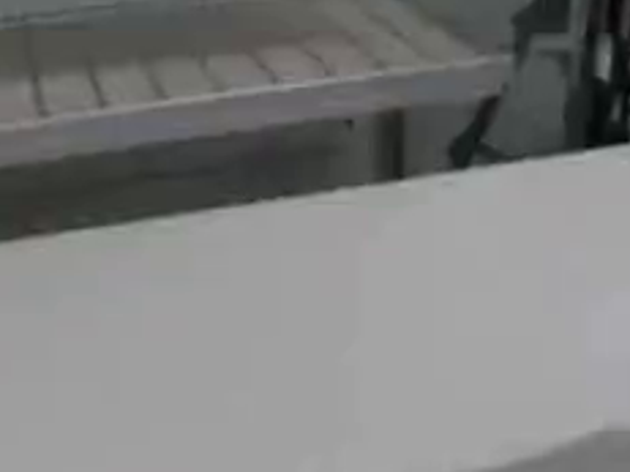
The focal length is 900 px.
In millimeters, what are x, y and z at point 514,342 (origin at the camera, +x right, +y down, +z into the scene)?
(87, 47, 396)

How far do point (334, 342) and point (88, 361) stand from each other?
0.354 feet

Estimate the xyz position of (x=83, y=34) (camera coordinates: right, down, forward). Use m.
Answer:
(-0.279, -0.240, 1.096)

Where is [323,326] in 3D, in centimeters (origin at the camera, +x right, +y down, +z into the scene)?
(0.3, 4.1, 40.9)

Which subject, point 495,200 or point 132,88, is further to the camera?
point 132,88

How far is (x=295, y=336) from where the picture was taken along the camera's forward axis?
0.403 meters

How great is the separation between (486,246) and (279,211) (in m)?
0.119

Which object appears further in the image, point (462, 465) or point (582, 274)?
point (582, 274)

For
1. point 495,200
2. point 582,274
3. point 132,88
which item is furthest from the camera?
point 132,88

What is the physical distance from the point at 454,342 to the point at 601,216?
0.154 meters

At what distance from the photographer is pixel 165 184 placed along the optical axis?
1255mm

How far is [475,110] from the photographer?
1.407 m

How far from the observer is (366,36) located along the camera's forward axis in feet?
3.512

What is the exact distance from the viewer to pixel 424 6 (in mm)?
1303

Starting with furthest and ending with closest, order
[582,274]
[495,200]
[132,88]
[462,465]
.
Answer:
1. [132,88]
2. [495,200]
3. [582,274]
4. [462,465]

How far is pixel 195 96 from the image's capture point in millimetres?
877

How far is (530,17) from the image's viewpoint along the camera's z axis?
1.344m

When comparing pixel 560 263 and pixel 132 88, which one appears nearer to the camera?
pixel 560 263

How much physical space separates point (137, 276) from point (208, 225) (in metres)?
0.063

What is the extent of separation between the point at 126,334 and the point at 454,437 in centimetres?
15.8

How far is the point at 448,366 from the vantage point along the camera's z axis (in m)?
0.380

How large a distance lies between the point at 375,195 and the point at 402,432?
21.5cm

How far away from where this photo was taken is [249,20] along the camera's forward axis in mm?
1141
